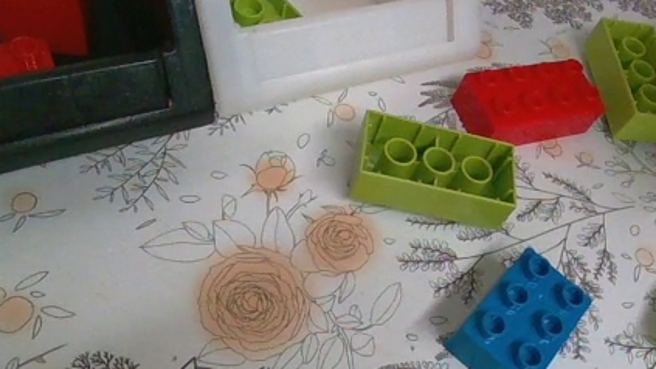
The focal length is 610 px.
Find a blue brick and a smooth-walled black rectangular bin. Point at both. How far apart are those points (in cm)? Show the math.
Blue brick: at (512, 337), depth: about 21.1 cm
Smooth-walled black rectangular bin: at (140, 86), depth: about 20.1 cm
Difference in the image plane: about 15.3 cm
Depth difference = 21.1 - 20.1 = 1.0 cm
Straight-line distance = sqrt(difference in the image plane^2 + depth difference^2) = sqrt(15.3^2 + 1.0^2) = 15.3 cm
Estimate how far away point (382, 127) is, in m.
0.245
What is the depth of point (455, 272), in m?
0.242
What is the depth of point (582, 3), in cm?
34.9
